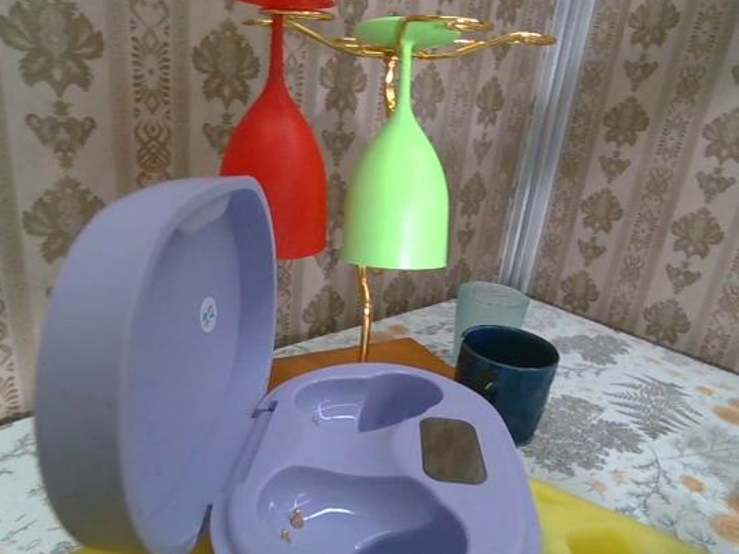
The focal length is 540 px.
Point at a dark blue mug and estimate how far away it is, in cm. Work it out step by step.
Location: (513, 386)
Opposite edges: (457, 368), (547, 396)
Size in pixels = √((547 − 457)² + (396 − 368)²) = 94 px
Actual size ≈ 8.2 cm
Depth = focal length × actual size / size in pixels = 540 × 8.2 / 94 = 47.1 cm
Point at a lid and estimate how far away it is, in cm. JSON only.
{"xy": [154, 362], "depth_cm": 6.4}
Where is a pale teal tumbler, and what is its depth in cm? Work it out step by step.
Location: (486, 303)
Opposite edges: (455, 320), (522, 325)
Size in pixels = √((522 − 455)² + (325 − 320)²) = 67 px
Actual size ≈ 7.1 cm
Depth = focal length × actual size / size in pixels = 540 × 7.1 / 67 = 57.2 cm
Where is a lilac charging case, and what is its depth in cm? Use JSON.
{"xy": [361, 492], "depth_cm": 6.8}
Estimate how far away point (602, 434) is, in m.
0.528
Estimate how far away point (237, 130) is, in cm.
36.7
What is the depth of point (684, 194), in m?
0.753
